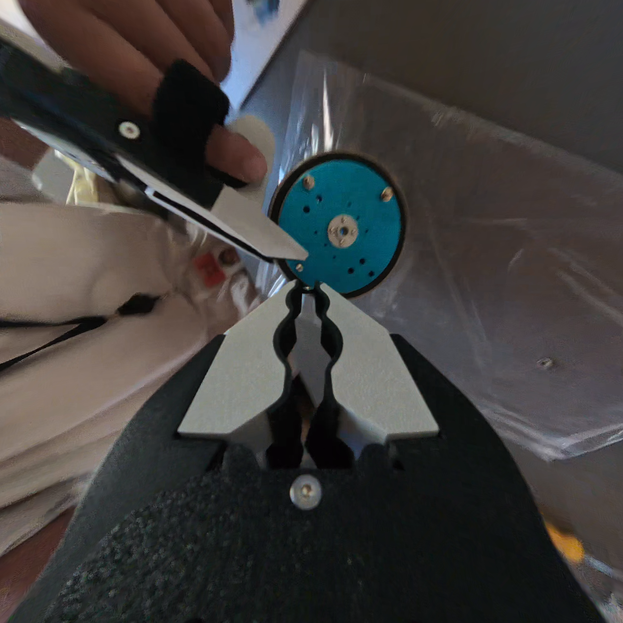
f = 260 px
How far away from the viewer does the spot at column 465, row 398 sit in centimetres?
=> about 7.2 cm
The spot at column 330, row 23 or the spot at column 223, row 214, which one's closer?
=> the spot at column 223, row 214
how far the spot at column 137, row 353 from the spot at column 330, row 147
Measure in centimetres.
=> about 34.1 cm
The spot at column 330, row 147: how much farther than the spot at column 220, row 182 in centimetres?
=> about 6.4 cm
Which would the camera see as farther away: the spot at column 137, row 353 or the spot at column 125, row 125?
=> the spot at column 137, row 353
